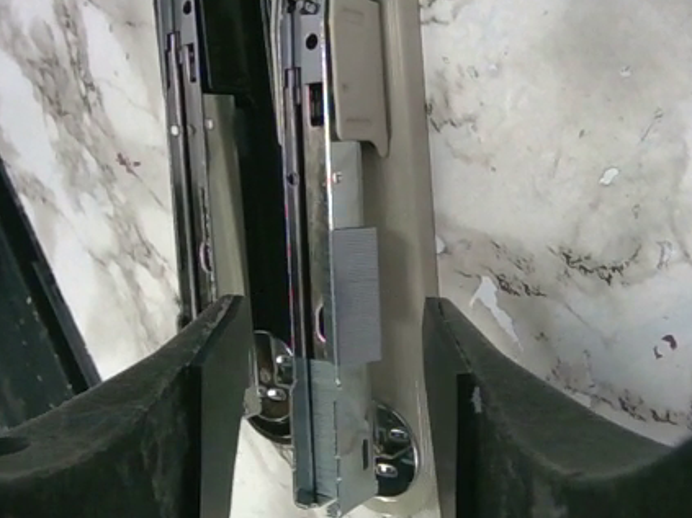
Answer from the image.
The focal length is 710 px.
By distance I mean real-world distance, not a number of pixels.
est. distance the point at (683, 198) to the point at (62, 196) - 24.4 centimeters
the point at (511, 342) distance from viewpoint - 18.2 centimeters
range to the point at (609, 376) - 16.8 centimeters
